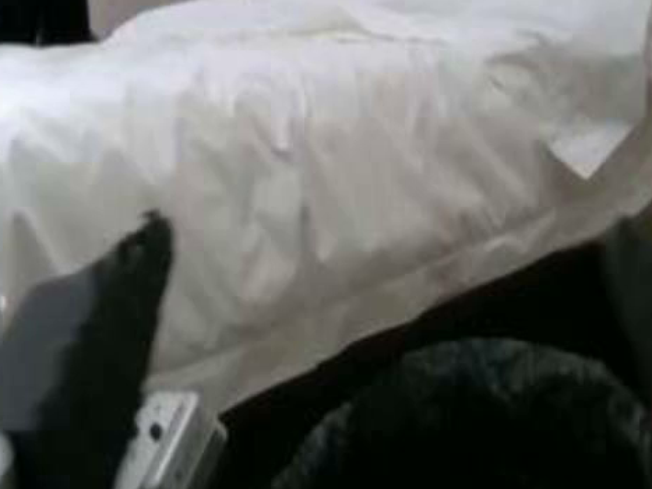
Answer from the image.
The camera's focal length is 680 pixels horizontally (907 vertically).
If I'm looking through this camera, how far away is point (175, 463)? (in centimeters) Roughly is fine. 30 cm from the camera.
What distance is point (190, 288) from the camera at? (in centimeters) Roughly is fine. 57 cm, roughly.
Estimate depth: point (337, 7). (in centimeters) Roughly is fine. It's 106 cm away.
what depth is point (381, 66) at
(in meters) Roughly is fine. I'd say 0.74 m.
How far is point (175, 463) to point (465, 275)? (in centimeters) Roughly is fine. 51 cm or so.
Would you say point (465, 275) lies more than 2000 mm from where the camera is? No.
